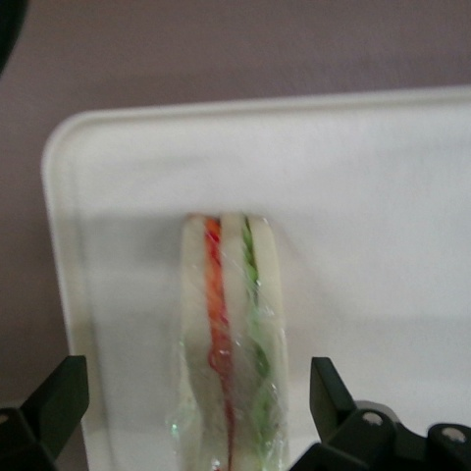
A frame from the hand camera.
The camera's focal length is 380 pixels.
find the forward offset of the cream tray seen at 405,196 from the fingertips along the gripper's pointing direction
The approach depth from the fingertips to the cream tray seen at 405,196 is about 55 mm.
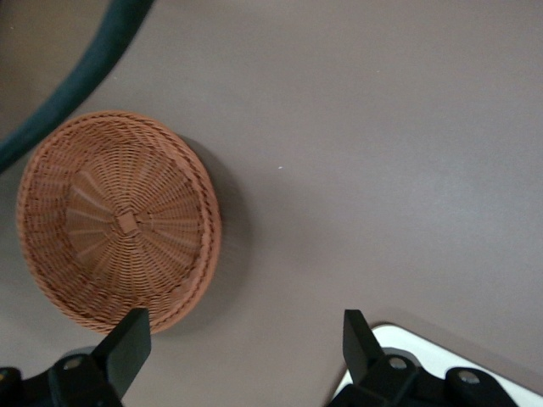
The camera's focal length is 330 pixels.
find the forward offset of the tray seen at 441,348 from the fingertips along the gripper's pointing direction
The approach depth from the fingertips to the tray seen at 441,348 is about 218 mm.
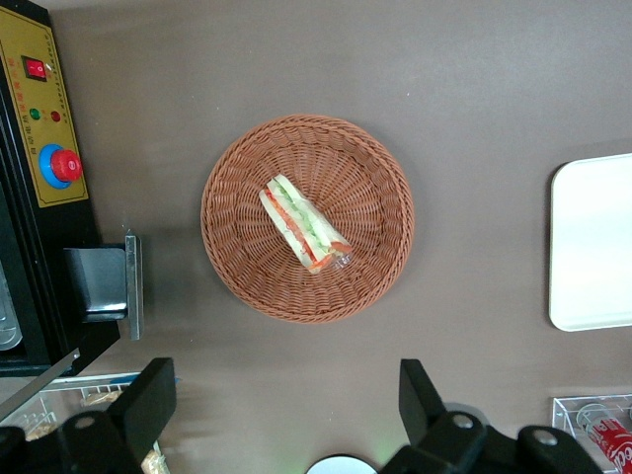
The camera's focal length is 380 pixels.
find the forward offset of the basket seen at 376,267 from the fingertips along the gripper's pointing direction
The approach depth from the fingertips to the basket seen at 376,267 is about 393 mm.
